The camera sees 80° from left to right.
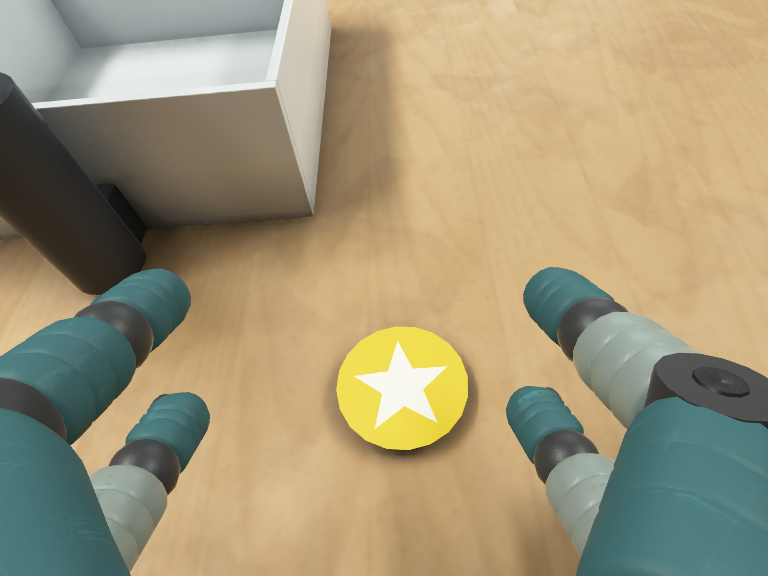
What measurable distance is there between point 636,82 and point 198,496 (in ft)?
1.304

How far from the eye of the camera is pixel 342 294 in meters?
0.259

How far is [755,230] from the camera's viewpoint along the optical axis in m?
0.261

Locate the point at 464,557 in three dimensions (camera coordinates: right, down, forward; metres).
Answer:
(0.032, 0.106, 0.181)

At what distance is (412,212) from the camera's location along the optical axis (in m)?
0.292

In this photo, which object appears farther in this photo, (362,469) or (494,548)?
(362,469)

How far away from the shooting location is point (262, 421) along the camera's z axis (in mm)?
220

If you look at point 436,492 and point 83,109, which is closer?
point 436,492

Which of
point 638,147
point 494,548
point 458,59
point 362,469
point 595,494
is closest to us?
point 595,494

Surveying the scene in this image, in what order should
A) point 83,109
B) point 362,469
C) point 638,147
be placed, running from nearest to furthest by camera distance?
1. point 362,469
2. point 83,109
3. point 638,147

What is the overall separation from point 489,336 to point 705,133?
0.724 ft

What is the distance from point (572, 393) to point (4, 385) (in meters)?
0.209

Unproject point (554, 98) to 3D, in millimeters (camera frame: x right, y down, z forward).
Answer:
(128, -143, 348)

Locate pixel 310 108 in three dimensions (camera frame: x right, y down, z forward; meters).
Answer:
(-0.049, -0.120, 0.310)

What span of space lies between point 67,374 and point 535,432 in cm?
10.4

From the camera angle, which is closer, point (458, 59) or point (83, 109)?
point (83, 109)

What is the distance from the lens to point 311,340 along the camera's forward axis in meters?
0.244

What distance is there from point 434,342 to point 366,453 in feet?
0.201

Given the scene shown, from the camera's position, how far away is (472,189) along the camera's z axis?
299mm

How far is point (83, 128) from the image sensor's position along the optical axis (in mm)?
240

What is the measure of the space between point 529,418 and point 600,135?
0.867 feet

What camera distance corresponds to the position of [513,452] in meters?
0.202

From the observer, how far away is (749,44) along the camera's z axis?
367mm
